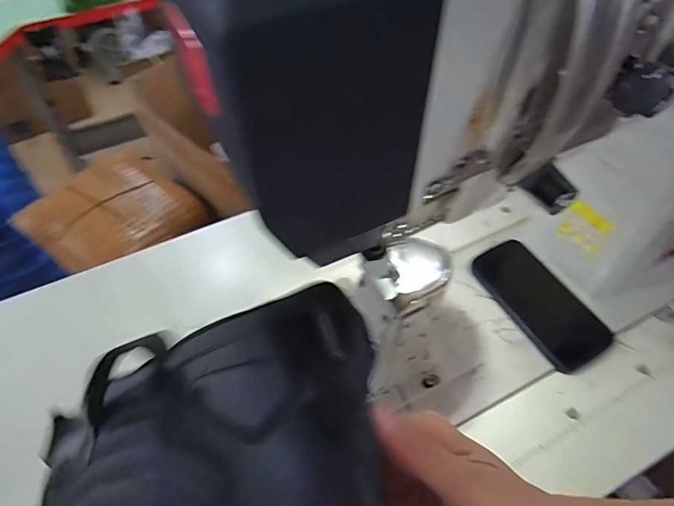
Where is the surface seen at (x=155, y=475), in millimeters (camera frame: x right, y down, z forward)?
(-72, 88, 182)

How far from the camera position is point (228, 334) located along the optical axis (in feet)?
0.736

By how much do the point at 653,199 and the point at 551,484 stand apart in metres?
0.303

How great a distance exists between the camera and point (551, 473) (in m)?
0.422

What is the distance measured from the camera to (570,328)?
51.2 cm

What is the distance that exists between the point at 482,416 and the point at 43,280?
134.9cm

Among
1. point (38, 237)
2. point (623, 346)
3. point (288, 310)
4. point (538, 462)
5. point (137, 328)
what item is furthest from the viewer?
point (38, 237)

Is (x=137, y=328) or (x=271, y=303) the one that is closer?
(x=271, y=303)

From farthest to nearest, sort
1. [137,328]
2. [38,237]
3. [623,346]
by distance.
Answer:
[38,237] → [137,328] → [623,346]

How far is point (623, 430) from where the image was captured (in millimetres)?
440

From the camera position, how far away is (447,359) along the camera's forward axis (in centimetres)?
49.3

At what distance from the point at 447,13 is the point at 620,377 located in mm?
461

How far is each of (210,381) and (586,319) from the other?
45.8cm

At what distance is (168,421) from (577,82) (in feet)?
0.690

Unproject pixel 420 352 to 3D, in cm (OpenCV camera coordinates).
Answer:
(8.8, 10.5, 48.5)

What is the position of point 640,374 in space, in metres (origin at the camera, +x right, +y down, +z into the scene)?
(0.315, 0.126, 0.477)

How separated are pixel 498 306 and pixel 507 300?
0.013 m

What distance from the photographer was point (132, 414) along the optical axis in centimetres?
20.7

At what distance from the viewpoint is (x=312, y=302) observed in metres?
0.240

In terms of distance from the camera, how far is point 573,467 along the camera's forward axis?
1.390 ft

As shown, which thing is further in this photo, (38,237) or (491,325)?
(38,237)

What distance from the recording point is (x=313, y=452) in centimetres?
19.0

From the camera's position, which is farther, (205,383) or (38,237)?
(38,237)
